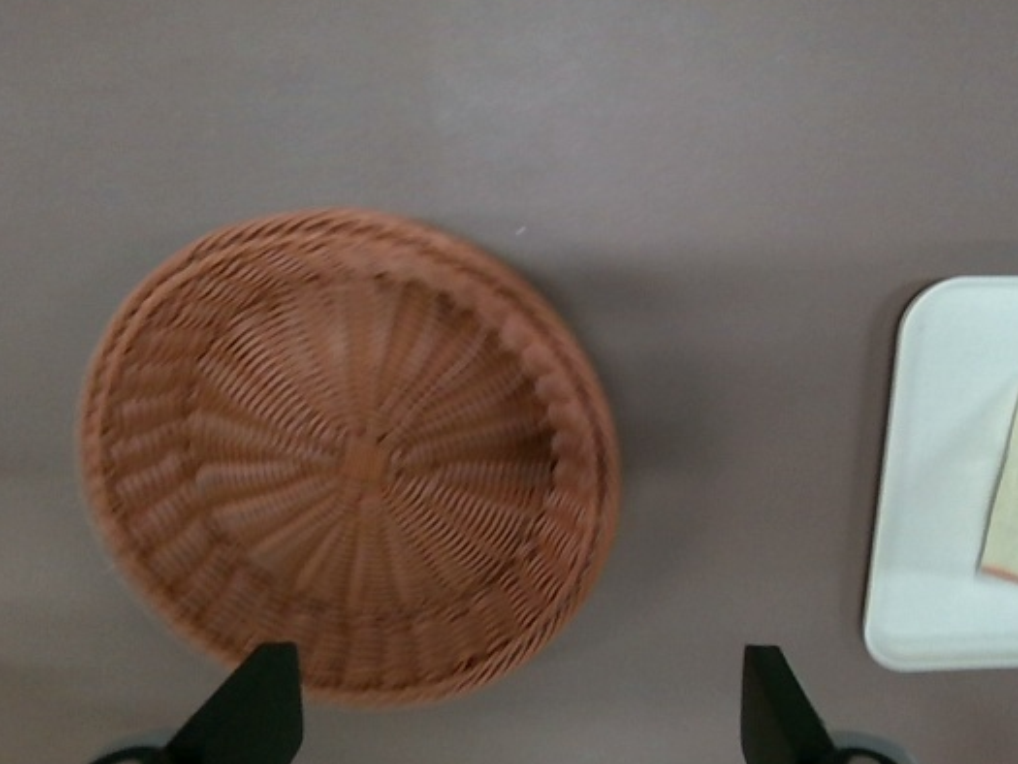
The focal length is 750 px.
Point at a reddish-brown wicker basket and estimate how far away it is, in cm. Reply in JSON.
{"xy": [348, 452], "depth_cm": 45.4}
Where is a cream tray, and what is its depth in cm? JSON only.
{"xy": [937, 524], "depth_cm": 48.7}
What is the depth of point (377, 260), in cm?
39.6
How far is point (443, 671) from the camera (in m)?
0.463
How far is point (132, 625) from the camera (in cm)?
49.8
